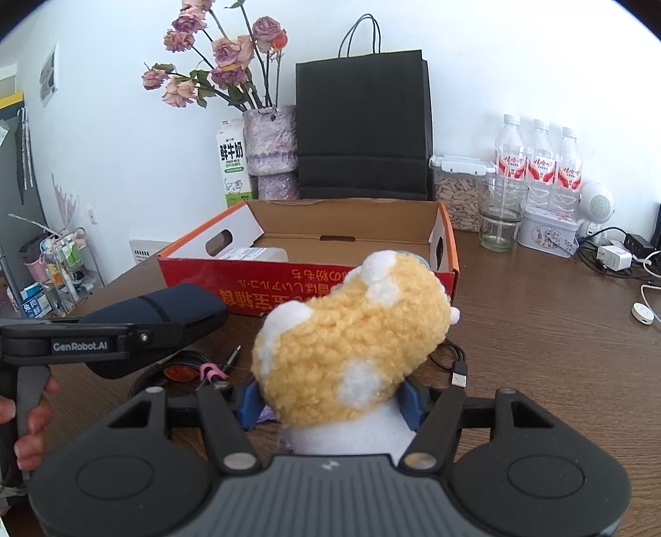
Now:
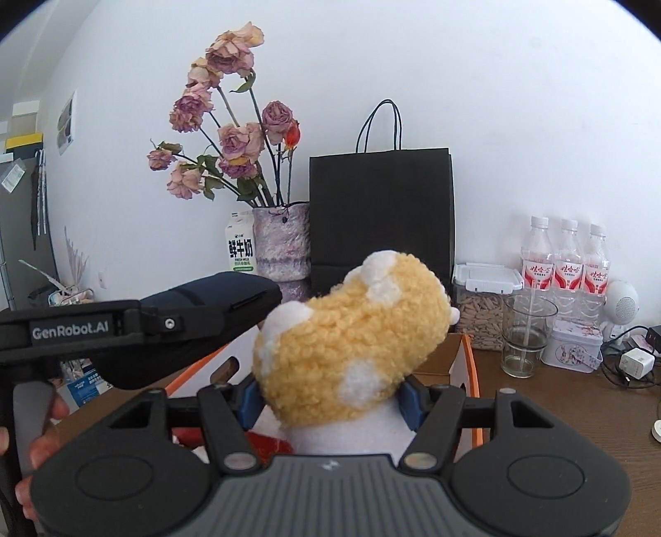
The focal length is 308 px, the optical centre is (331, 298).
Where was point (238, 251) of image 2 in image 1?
[229, 153]
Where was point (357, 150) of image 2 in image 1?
[340, 55]
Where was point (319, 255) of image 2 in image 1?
[305, 147]
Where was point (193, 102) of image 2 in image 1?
[189, 21]
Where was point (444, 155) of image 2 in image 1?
[418, 57]
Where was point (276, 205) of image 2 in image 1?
[265, 106]
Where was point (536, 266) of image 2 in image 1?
[509, 156]
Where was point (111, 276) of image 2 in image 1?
[102, 209]
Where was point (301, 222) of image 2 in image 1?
[288, 120]
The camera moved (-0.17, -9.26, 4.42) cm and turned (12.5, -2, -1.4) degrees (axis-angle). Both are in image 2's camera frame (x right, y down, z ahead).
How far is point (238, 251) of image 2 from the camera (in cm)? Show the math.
Match in image 1: (229, 153)
Lens distortion: too large to triangulate
Depth ≈ 65.6 cm
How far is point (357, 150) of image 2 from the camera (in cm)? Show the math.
Match in image 1: (340, 55)
Lens distortion: too large to triangulate
Depth ≈ 55.8 cm
